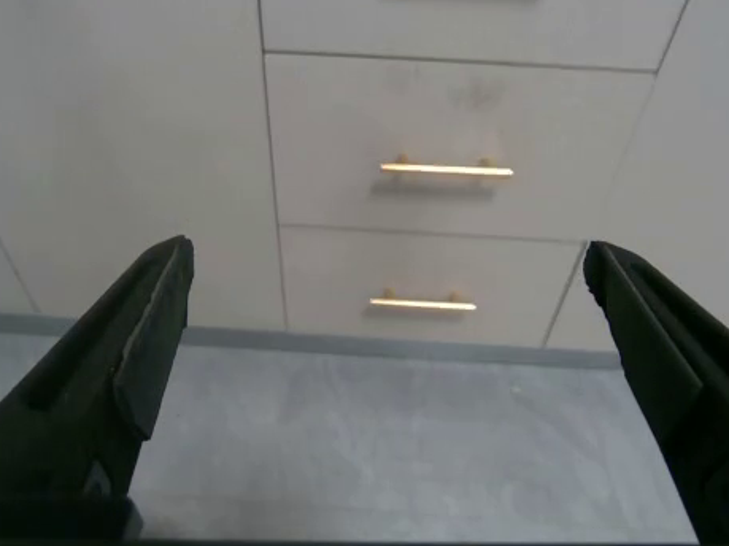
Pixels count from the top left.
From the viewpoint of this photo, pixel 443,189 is 65.4 cm away.
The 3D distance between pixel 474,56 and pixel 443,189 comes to 16.7 cm.
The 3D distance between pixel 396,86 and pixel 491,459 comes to 50.9 cm.
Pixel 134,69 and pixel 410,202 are 35.3 cm apart.
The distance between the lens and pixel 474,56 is 53.8 cm.
